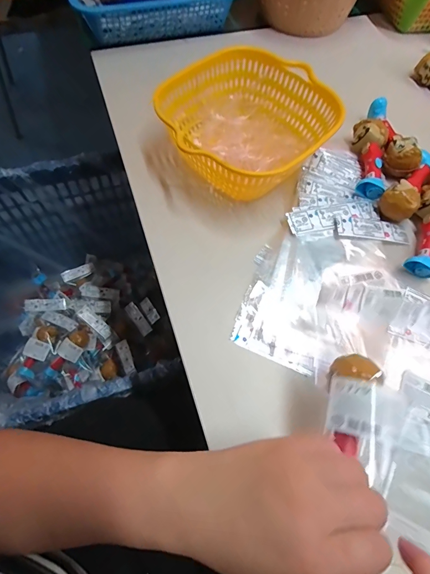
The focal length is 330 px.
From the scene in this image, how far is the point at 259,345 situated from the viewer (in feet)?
1.148

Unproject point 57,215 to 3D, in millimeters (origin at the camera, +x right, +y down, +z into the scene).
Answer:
(-476, -217, 1007)

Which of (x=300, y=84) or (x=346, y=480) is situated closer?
(x=346, y=480)

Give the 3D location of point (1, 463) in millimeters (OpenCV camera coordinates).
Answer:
(-162, 134, 252)

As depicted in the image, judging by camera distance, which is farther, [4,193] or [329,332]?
[4,193]

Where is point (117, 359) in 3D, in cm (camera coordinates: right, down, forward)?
(-24.4, 18.2, 82.8)

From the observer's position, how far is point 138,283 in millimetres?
1051

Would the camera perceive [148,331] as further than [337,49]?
Yes

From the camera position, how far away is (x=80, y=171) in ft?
2.929

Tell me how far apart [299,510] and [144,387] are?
0.507 m

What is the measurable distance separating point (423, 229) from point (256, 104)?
28.8 centimetres

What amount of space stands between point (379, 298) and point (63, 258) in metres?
1.062

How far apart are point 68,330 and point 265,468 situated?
72.5cm

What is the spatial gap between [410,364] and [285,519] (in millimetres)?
247

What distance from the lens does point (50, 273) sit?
3.540ft

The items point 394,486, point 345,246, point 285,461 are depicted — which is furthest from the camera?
point 345,246

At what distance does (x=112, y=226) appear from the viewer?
1.118 metres

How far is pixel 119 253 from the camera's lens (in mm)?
1209

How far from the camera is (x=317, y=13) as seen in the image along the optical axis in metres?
0.574

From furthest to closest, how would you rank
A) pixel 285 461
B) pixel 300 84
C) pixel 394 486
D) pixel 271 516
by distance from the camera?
pixel 300 84
pixel 394 486
pixel 285 461
pixel 271 516

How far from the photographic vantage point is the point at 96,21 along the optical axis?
0.530 meters

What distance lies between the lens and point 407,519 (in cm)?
28.9

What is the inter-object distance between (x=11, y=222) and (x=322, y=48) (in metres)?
0.910
